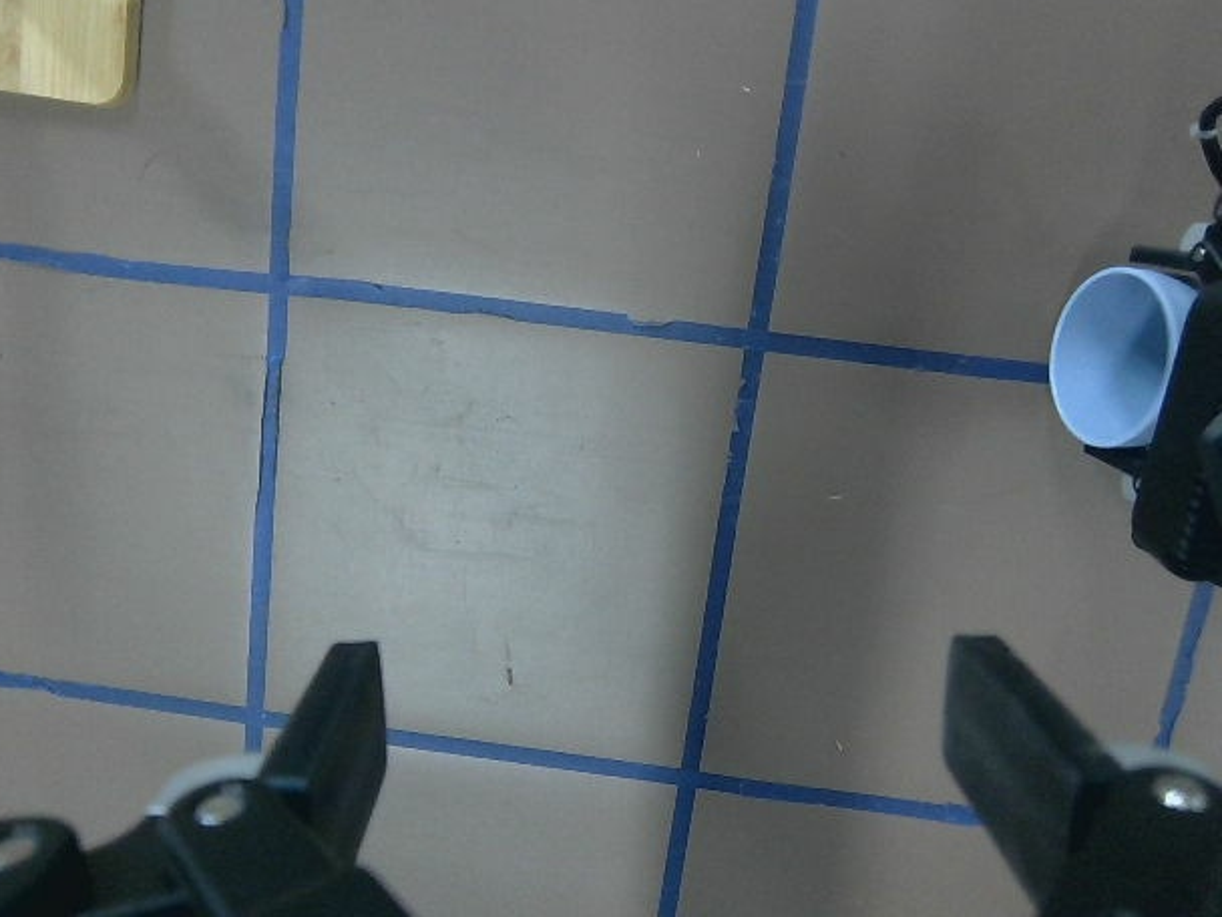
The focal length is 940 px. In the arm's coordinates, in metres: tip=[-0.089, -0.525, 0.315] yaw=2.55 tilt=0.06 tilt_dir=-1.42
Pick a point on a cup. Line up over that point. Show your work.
Cup: at (1116, 334)
Where the gripper would land: (659, 407)
Offset right in the image ≈ 0.207 m
Offset up in the image ≈ 0.035 m
Image right, in the arm's axes = (cos(yaw), sin(yaw)) = (cos(2.55), sin(2.55)) = (-0.830, 0.558)
Image up, in the arm's axes = (-sin(yaw), cos(yaw)) = (-0.558, -0.830)
Move = offset right × image right + offset up × image up = 0.207 × (-0.830, 0.558) + 0.035 × (-0.558, -0.830) = (-0.191, 0.086) m
Goal = tip + move = (-0.089, -0.525) + (-0.191, 0.086) = (-0.280, -0.439) m
Length of the move = √((-0.191)² + 0.086²) = 0.209 m
Lined up to begin with (within 0.02 m)? 0.209 ≥ 0.02, so no
